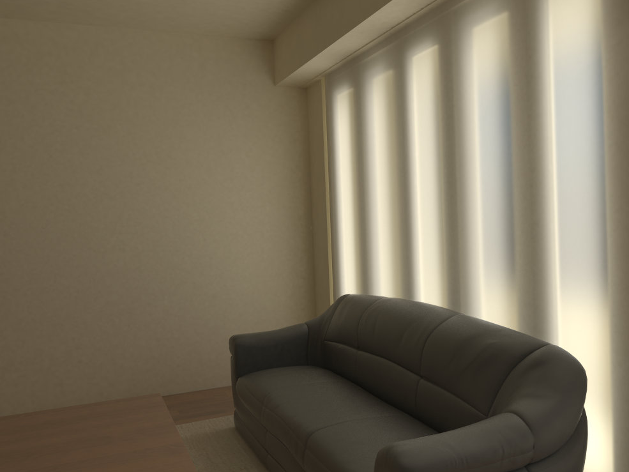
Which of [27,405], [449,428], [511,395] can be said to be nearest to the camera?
[511,395]

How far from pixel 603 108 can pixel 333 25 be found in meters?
2.10

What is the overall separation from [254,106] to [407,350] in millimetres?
2858

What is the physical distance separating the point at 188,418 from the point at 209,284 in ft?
3.78

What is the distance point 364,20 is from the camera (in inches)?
135

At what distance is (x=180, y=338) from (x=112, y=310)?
1.97 ft

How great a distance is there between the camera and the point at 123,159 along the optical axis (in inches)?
179

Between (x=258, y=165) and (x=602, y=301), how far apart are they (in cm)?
327

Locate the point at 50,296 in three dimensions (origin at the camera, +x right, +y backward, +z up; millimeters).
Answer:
(-2034, -4350, -462)

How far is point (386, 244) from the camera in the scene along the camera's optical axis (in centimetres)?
388

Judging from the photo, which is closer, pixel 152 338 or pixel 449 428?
pixel 449 428

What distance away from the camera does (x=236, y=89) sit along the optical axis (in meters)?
4.88

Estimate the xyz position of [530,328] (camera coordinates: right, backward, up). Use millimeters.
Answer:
(1013, -2664, -434)

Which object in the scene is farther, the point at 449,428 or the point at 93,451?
the point at 449,428

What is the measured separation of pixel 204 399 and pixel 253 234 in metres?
1.43

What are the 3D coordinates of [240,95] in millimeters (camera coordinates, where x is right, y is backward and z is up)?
(-642, -4896, 1217)

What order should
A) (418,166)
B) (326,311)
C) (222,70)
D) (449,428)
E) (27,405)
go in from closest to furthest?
1. (449,428)
2. (418,166)
3. (326,311)
4. (27,405)
5. (222,70)

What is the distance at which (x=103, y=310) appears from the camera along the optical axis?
4.50 m

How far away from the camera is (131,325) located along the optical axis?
15.0 ft

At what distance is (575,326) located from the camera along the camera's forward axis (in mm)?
2421

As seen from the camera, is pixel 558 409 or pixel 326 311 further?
pixel 326 311

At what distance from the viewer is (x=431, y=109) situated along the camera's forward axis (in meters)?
3.30

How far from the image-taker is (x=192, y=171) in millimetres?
4752
